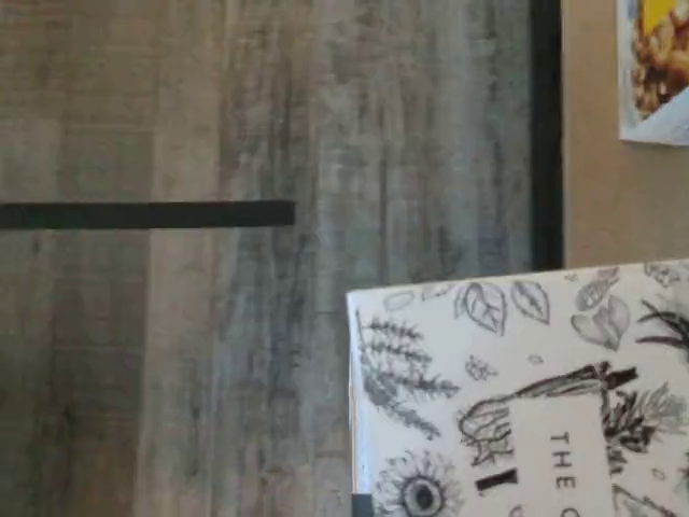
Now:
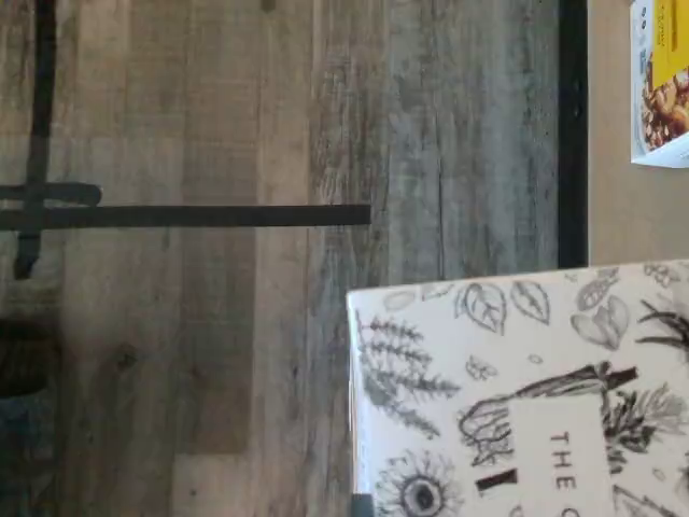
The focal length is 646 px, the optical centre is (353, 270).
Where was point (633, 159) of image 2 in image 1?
[622, 135]
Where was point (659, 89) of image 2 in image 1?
[652, 34]
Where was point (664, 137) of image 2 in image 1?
[660, 97]
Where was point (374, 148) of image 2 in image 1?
[300, 130]
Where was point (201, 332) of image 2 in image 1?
[77, 362]
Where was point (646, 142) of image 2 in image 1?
[638, 109]
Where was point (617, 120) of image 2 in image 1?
[601, 85]
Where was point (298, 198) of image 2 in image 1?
[205, 193]
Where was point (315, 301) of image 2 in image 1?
[224, 322]
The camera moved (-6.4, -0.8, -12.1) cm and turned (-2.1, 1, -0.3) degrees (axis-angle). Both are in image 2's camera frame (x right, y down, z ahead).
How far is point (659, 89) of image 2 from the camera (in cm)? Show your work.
Match in image 1: (652, 34)
Lens distortion: small
Without the rotation = (652, 34) rotated by (2.1, -1, 0.3) degrees = (644, 10)
Shift in y = 10 - 89 = -79 px
Pixels from centre = 10 - 270 = -260 px
Depth = (focal length × move down - pixels from centre × move ahead) / shift = (646 × (-0.8) - (-260) × (-12.1)) / (-79) = (-516.8 - 3146) / (-79) = -3662.8 / (-79) = 46.4 cm
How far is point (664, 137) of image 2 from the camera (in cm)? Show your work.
Match in image 1: (660, 97)
Lens distortion: small
Without the rotation = (660, 97) rotated by (2.1, -1, 0.3) degrees = (650, 74)
Shift in y = 74 - 137 = -63 px
Pixels from centre = 74 - 270 = -196 px
Depth = (focal length × move down - pixels from centre × move ahead) / shift = (646 × (-0.8) - (-196) × (-12.1)) / (-63) = (-516.8 - 2371.6) / (-63) = -2888.4 / (-63) = 45.8 cm
